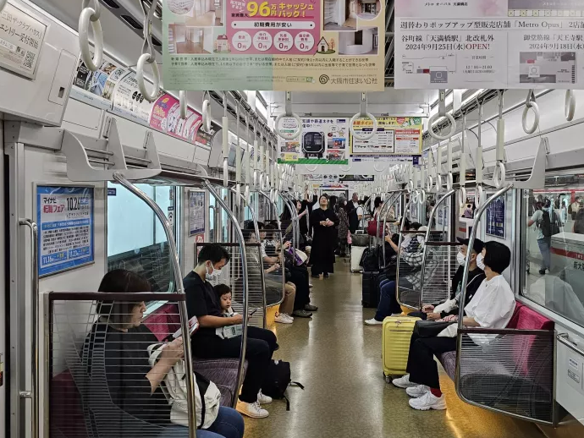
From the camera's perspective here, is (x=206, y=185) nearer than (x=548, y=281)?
Yes

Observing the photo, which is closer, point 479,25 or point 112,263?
point 479,25

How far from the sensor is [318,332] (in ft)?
23.3

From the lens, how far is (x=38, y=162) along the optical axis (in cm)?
278

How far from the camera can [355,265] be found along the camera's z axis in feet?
37.8

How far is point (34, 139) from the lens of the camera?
2698 mm

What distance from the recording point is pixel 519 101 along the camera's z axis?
5.30 metres

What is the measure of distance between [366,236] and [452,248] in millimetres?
4503

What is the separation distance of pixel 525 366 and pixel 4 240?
3.38 meters

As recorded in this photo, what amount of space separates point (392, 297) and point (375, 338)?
72cm

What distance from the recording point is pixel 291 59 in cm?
204

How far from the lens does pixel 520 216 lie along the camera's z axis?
5288 mm

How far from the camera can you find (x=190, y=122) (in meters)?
5.61

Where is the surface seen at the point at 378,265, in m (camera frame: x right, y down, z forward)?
(1.54, 0.83, 8.75)

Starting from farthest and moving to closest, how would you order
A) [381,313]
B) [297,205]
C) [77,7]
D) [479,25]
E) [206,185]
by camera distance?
[297,205]
[381,313]
[206,185]
[77,7]
[479,25]

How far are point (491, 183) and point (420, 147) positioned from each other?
4.12m

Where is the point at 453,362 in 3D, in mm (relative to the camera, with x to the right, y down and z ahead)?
(1388, 1233, 4220)

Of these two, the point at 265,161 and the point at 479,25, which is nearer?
the point at 479,25

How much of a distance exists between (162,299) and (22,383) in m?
1.08

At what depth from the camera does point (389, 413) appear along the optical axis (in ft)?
14.8

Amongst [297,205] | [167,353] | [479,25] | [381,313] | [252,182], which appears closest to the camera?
[479,25]

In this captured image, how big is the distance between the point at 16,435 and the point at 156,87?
1.93 metres

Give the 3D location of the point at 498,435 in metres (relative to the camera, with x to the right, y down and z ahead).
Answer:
(1.73, 1.81, 4.10)
